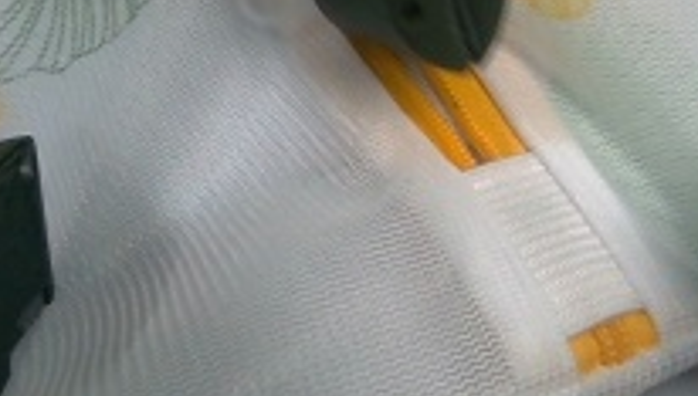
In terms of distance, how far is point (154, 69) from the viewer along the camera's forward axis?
113 millimetres

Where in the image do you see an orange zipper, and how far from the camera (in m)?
[445,113], 0.099 m

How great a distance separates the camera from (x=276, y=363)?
8.1 cm

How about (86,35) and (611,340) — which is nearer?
(611,340)

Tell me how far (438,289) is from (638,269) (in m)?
0.024

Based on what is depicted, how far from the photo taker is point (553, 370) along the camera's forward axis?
81 millimetres

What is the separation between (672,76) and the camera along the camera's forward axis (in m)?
0.099

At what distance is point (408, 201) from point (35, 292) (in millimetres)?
43

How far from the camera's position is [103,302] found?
8.6 cm

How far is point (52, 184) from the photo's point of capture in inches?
3.75

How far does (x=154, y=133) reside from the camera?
0.335 feet

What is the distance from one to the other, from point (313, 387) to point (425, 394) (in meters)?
0.012

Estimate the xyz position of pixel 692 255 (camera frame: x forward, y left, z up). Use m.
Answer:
(0.091, -0.041, -0.007)

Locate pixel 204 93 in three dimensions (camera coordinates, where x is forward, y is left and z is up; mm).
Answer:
(108, 21, 16)

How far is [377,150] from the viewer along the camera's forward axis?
0.304 feet

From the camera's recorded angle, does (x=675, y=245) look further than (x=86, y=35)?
No

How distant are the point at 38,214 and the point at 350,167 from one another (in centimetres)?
3.7
